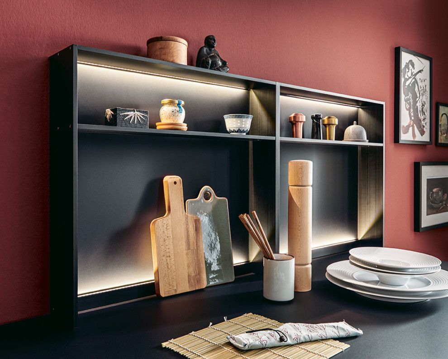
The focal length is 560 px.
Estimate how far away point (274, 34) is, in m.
1.613
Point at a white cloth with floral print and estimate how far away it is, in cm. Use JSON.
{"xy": [293, 334], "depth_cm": 106.8}
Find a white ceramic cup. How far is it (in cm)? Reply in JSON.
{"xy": [278, 278], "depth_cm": 125.9}
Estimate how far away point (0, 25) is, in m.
1.145
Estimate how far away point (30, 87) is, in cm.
118.1
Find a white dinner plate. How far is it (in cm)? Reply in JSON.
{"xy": [395, 258], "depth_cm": 138.4}
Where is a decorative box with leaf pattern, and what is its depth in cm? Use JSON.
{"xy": [126, 117], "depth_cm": 119.8}
